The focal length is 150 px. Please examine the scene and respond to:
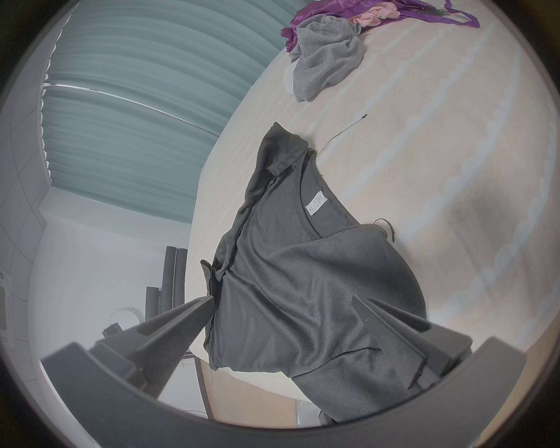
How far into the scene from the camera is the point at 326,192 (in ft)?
0.631

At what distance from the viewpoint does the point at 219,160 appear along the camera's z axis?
76.2 cm

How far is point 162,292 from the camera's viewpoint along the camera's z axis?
1.617m

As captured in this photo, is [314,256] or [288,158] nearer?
[314,256]

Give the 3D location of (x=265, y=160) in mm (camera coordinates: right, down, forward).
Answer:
(-23, -106, 241)

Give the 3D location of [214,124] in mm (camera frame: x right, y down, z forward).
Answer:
(-642, -979, 1249)

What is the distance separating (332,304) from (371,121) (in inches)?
9.09

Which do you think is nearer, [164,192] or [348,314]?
[348,314]

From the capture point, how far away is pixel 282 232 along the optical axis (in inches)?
9.31

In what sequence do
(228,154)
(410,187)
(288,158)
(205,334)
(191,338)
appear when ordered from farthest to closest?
(228,154), (205,334), (288,158), (410,187), (191,338)

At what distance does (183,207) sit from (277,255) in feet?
7.702

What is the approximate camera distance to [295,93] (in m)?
0.268

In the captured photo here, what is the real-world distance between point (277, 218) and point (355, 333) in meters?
0.195

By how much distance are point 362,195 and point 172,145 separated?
1840 mm

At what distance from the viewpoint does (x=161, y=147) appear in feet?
4.092

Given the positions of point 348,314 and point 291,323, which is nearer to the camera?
point 348,314

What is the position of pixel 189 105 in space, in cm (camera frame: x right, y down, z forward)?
(-82.2, -108.3, 101.9)

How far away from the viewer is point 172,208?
77.73 inches

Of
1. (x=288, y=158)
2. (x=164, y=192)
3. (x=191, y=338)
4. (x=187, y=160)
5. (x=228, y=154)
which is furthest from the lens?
(x=164, y=192)

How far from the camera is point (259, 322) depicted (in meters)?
0.223

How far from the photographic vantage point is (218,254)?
0.383 meters

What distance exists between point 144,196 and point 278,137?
238.2cm

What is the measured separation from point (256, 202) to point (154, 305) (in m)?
2.243
